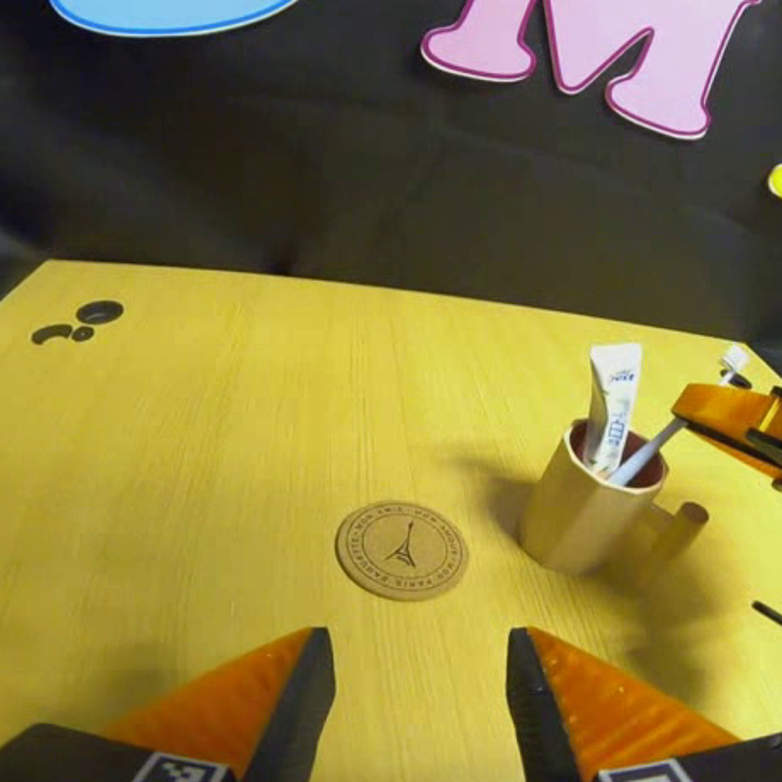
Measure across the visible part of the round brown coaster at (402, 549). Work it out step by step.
Real size ≈ 9.3 cm
Edge pixels: (335, 550), (466, 550)
Apparent size = 466 − 335 = 131 px
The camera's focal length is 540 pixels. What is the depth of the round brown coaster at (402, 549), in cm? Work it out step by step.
Distance = focal length × real size / apparent size = 540 × 9.3 / 131 = 38.3 cm
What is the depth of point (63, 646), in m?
0.24
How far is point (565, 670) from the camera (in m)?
0.12
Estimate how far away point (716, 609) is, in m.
0.36
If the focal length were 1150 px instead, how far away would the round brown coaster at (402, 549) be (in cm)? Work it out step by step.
Distance = focal length × real size / apparent size = 1150 × 9.3 / 131 = 81.6 cm
